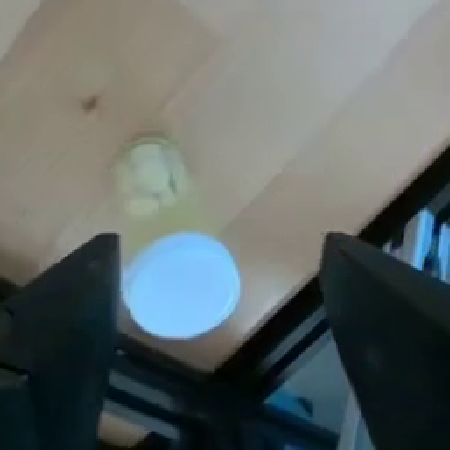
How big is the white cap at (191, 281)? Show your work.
True size ≈ 2.7 cm
Edges: (129, 312), (234, 260)
Size in the image = √((234 − 129)² + (312 − 260)²) = 117 px
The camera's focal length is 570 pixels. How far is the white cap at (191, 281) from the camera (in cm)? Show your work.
Distance = focal length × true size ÷ size in the image = 570 × 2.7 ÷ 117 = 13.2 cm
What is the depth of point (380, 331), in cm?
7.6
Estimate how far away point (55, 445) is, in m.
0.06
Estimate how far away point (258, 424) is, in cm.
21.9
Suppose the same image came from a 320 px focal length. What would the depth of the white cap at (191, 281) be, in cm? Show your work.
Distance = focal length × true size ÷ size in the image = 320 × 2.7 ÷ 117 = 7.4 cm
